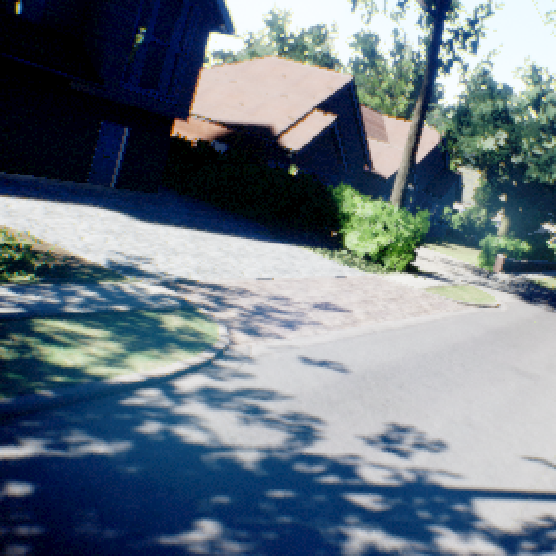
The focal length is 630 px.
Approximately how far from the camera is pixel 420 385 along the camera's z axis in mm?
10478

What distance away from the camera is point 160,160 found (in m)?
25.7

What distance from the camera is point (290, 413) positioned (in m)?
8.18

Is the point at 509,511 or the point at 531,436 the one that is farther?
the point at 531,436

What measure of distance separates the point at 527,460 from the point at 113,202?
52.9ft

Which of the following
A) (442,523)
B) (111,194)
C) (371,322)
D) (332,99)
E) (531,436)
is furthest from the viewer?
(332,99)

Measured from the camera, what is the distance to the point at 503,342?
1573 cm

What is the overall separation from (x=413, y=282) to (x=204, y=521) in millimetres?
16418

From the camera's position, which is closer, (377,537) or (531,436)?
(377,537)

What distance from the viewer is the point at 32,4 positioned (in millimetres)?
29747

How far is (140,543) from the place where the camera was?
5.16 meters

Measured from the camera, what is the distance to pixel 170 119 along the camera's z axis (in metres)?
25.3

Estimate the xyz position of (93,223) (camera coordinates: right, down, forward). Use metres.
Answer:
(-4.36, -1.37, 16.94)

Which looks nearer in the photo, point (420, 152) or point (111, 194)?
point (111, 194)

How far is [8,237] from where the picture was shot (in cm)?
1314

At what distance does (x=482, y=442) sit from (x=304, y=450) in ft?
9.56

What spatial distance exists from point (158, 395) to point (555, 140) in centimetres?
3668

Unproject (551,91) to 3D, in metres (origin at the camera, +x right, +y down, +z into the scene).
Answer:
(18.80, -12.90, 40.37)

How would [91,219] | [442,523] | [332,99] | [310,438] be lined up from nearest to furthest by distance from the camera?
[442,523]
[310,438]
[91,219]
[332,99]

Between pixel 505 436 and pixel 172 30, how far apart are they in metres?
21.5

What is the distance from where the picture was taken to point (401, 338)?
13339mm

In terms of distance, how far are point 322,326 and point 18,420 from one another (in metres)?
6.85

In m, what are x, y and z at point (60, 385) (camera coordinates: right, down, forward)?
(-2.19, 1.12, 7.30)
